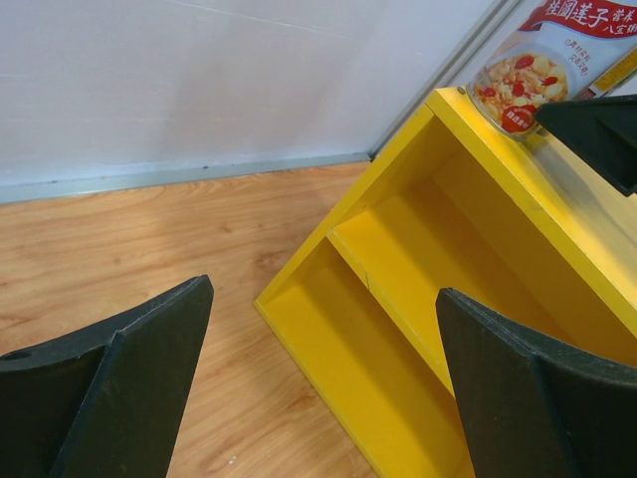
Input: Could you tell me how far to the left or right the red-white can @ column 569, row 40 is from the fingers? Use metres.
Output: That's 0.151m to the right.
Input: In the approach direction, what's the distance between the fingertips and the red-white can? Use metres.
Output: 0.175m ahead.
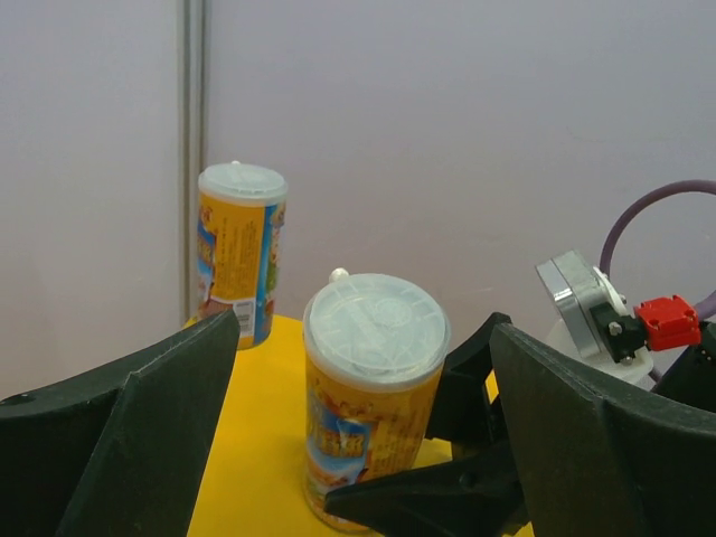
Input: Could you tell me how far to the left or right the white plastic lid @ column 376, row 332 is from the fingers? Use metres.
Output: That's 0.005m to the right.
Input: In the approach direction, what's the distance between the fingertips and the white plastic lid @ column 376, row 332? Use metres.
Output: 0.019m ahead.
